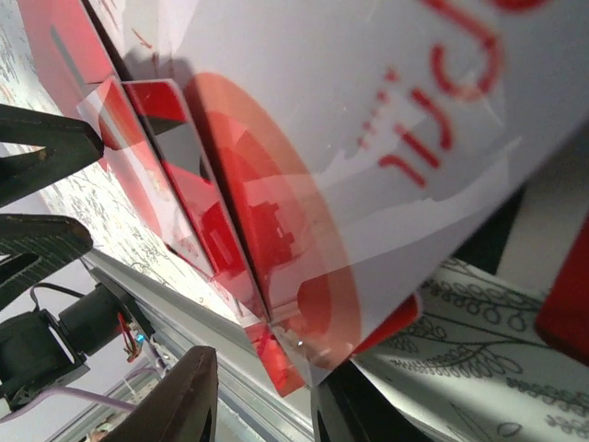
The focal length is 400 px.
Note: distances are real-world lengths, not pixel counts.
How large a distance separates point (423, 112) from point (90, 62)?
3.98 inches

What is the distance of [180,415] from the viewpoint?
61 mm

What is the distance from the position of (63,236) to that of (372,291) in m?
0.094

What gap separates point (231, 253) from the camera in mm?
99

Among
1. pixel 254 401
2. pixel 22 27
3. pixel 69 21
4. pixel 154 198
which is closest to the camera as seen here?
pixel 69 21

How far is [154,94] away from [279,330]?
6.4 cm

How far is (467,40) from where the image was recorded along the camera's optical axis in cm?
3.7

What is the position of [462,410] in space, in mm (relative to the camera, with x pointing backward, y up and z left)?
(-73, -34, -30)

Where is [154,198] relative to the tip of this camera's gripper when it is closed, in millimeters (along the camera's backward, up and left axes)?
(-30, 42, 39)

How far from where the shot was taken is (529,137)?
38 mm

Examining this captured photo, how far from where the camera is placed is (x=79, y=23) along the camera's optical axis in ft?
0.319

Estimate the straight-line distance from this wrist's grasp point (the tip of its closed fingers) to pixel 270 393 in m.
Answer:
0.088

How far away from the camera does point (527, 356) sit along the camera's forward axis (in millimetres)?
54

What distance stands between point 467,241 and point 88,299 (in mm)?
473

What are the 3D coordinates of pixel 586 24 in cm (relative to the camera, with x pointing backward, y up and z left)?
(-3.1, 1.5, -2.2)

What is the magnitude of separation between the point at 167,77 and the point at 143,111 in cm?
1.8

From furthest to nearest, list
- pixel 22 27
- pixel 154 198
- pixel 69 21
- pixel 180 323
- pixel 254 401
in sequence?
pixel 180 323 → pixel 254 401 → pixel 22 27 → pixel 154 198 → pixel 69 21

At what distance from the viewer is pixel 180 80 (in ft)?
0.246

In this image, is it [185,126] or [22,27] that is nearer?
[185,126]

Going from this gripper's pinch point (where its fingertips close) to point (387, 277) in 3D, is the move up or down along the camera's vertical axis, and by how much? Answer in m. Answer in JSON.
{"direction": "up", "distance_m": 0.026}

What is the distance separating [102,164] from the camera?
17.3cm

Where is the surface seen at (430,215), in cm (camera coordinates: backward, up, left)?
(-5.1, 0.1, -1.7)

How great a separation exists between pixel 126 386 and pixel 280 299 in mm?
790

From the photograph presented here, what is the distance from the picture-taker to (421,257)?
56 millimetres

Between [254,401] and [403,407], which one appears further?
[254,401]

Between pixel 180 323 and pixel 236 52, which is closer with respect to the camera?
pixel 236 52

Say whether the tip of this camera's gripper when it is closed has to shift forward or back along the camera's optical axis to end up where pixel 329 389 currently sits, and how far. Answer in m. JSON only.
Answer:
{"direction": "back", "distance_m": 0.019}
